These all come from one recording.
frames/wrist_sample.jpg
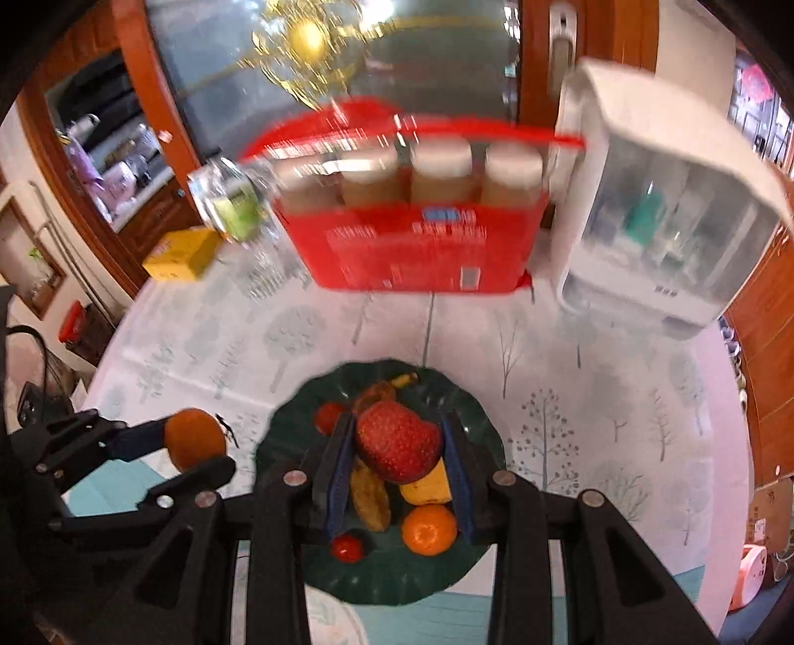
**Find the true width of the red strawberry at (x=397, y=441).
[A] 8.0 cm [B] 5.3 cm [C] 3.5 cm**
[C]

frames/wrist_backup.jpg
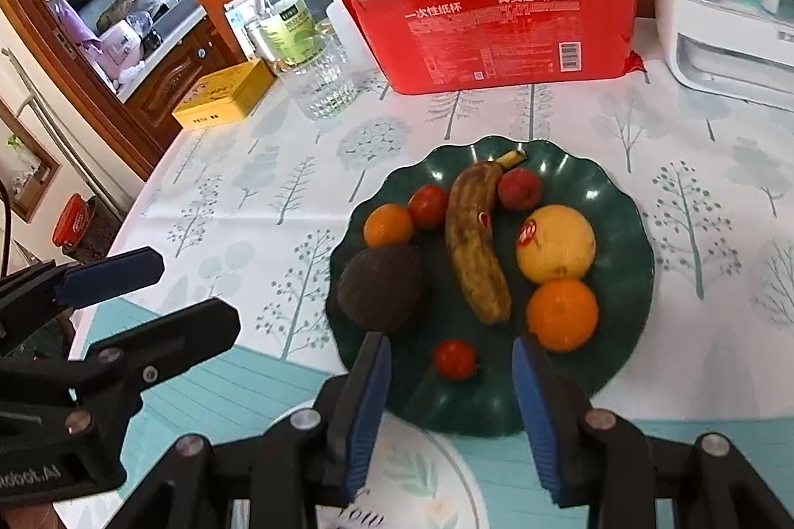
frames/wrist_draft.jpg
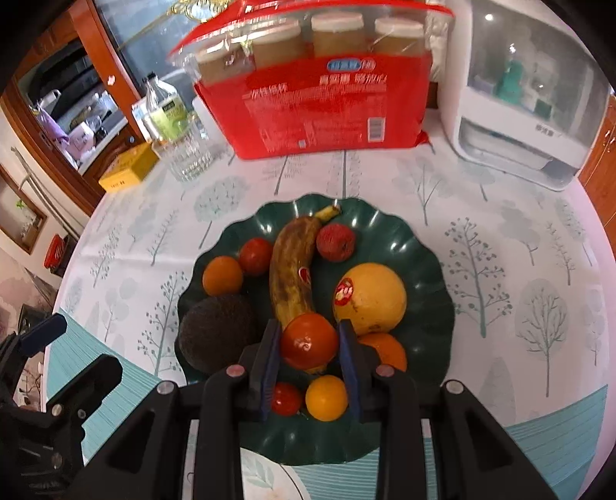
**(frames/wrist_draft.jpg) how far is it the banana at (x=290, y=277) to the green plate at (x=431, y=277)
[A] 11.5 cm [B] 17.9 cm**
[A]

